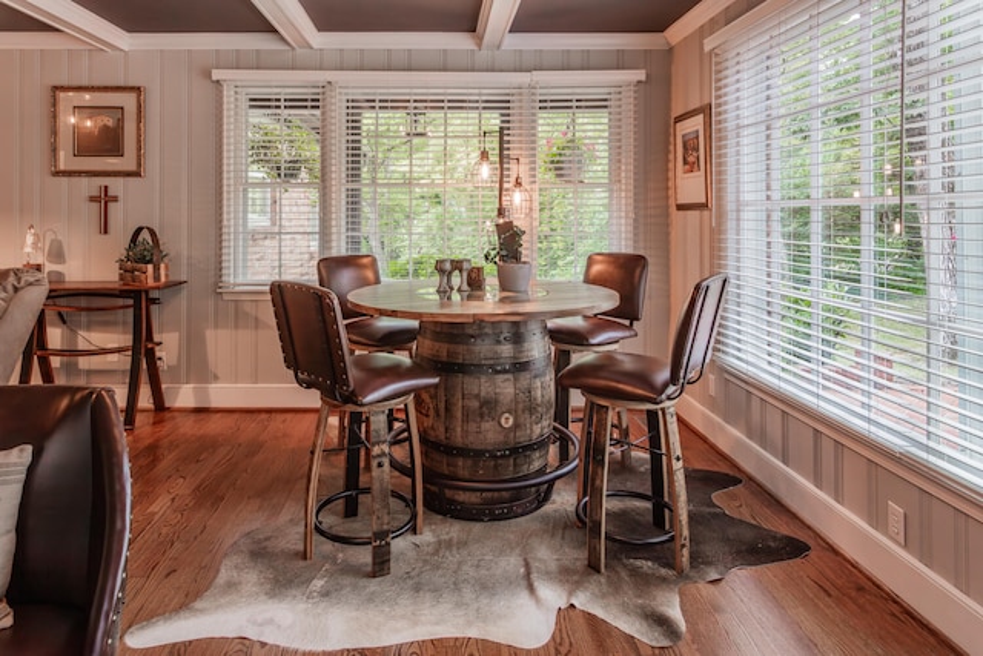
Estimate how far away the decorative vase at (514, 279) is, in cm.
269.7
